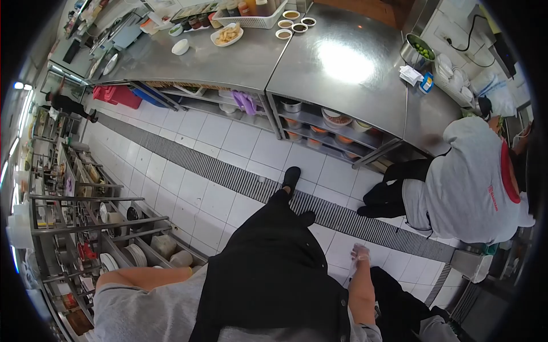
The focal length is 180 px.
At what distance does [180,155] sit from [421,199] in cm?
195.5

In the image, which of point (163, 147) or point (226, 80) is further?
point (163, 147)

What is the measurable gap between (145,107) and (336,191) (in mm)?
2457

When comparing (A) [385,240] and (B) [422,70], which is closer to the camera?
(B) [422,70]

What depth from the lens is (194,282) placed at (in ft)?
0.65

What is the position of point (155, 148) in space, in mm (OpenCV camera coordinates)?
(-1389, -313, 1734)

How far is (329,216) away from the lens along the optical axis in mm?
1355

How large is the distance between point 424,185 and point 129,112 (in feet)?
10.29

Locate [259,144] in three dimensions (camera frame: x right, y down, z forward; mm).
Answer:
(-113, -268, 1531)

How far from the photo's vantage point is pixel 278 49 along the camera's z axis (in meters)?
0.63

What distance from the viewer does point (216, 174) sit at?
1561 millimetres

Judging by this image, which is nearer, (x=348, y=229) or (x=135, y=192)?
(x=348, y=229)

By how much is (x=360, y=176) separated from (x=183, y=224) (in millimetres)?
1736

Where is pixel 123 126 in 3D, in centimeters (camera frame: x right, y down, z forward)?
(-230.7, -74.2, 191.7)

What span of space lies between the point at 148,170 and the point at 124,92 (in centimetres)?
137.0

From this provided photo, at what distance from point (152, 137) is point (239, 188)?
1324mm

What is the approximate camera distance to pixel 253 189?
60.12 inches

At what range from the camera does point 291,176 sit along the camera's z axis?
4.668 ft

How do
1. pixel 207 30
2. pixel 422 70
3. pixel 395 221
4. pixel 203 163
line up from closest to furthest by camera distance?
pixel 422 70
pixel 207 30
pixel 395 221
pixel 203 163

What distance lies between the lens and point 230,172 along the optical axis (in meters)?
1.57

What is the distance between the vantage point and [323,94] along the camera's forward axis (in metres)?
0.58

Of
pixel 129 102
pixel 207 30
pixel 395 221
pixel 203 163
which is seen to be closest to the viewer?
pixel 207 30

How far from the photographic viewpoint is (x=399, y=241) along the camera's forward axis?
124.5 cm
